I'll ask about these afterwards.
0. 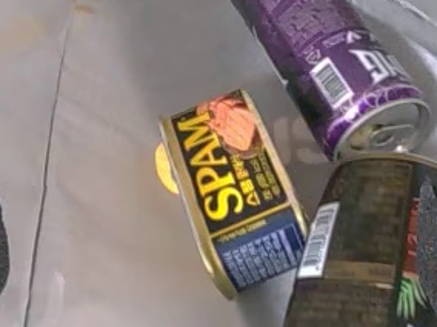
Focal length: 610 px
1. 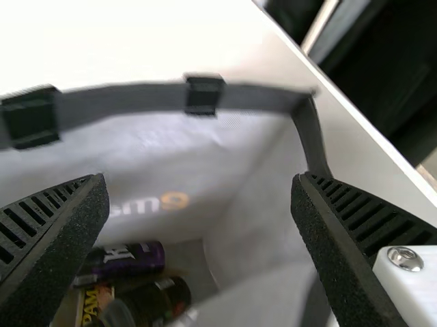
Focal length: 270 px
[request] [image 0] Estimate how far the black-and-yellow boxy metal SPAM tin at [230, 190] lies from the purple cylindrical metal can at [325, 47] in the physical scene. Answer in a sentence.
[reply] The actual distance between the purple cylindrical metal can at [325, 47] and the black-and-yellow boxy metal SPAM tin at [230, 190] is close to 87mm.
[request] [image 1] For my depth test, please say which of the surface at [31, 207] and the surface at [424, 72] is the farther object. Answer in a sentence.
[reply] When the surface at [31, 207] and the surface at [424, 72] are compared by camera distance, the farther is the surface at [424, 72].
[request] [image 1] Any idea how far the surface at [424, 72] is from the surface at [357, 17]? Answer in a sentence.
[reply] Taking depth into account, the surface at [424, 72] and the surface at [357, 17] are 181mm apart.
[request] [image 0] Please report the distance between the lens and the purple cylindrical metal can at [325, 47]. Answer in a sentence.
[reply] Measured from the camera, the purple cylindrical metal can at [325, 47] is 298mm away.
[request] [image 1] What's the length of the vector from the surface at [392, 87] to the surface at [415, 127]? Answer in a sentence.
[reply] Going straight from the surface at [392, 87] to the surface at [415, 127] covers 116mm.
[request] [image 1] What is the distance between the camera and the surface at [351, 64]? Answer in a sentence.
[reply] The surface at [351, 64] appears at a camera distance of 654mm.
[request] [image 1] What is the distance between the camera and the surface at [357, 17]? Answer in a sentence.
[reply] The camera is separated from the surface at [357, 17] by 560mm.
